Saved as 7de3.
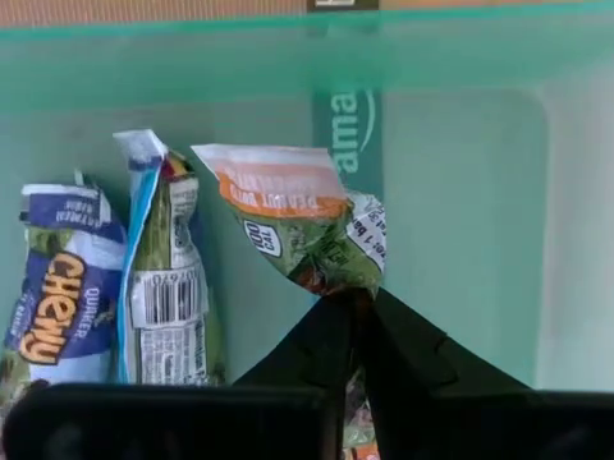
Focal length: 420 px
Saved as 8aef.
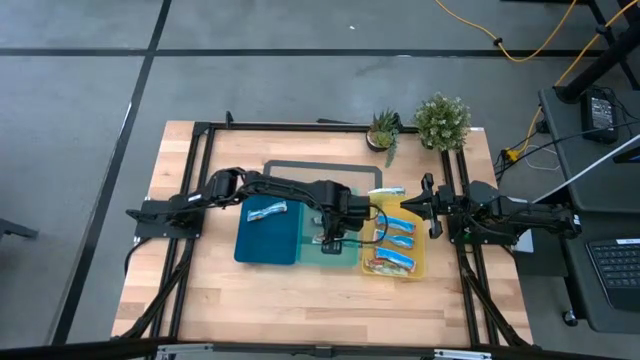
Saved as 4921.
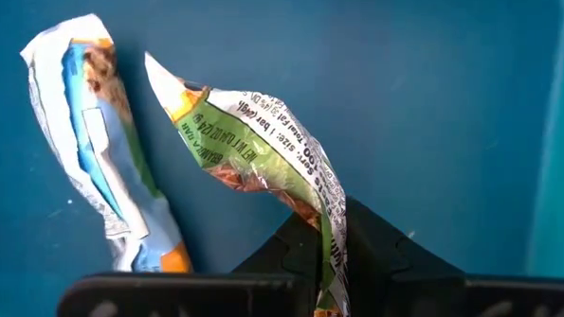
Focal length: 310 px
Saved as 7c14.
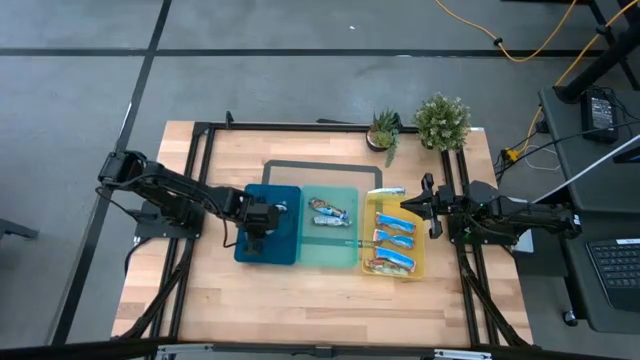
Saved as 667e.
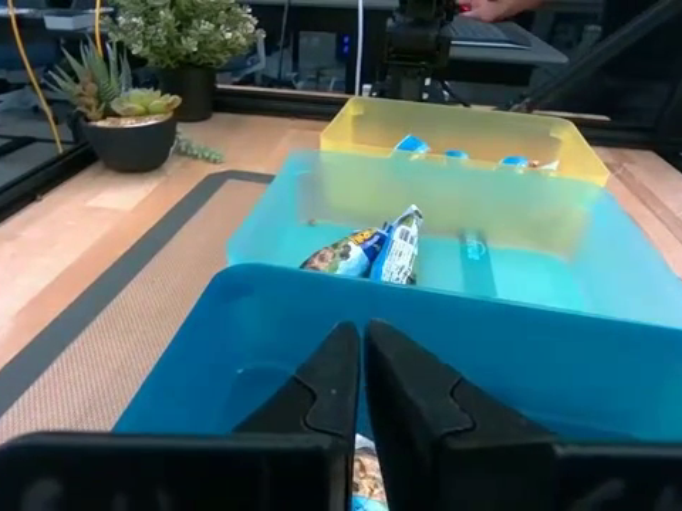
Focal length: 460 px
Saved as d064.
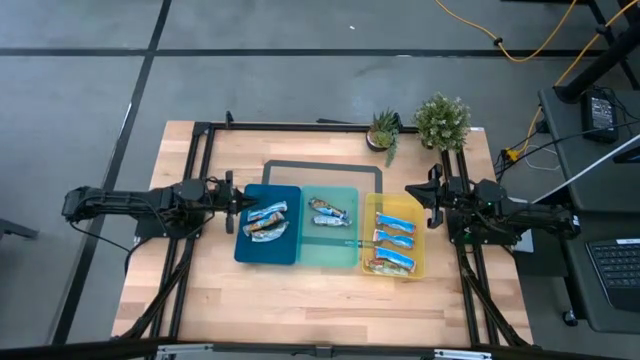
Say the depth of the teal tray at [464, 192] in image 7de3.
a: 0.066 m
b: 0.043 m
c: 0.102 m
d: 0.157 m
d
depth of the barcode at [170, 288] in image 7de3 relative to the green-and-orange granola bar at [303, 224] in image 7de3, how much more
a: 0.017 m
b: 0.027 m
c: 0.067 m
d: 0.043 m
b
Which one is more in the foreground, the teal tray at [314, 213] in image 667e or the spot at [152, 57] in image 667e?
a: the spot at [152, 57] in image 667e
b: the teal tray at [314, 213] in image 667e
b
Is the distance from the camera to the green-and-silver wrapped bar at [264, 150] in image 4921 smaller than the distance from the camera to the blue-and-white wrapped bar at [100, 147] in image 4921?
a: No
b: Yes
b
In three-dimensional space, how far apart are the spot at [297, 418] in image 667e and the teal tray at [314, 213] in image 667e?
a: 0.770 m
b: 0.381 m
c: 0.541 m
b
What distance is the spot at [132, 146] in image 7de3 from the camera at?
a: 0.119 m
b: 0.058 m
a
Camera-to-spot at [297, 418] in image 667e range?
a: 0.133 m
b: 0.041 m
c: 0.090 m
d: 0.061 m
d
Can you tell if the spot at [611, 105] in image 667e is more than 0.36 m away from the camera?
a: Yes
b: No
a
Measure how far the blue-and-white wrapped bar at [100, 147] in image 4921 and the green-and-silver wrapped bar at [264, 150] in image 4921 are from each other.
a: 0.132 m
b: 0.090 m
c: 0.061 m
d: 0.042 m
c
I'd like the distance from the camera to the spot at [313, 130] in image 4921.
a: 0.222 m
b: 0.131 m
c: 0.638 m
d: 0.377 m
b
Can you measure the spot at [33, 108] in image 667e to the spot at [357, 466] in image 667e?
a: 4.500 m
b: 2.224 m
a
